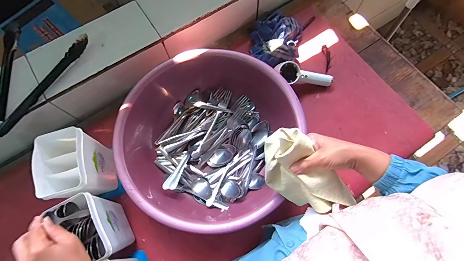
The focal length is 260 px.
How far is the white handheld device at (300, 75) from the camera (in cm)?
66.3
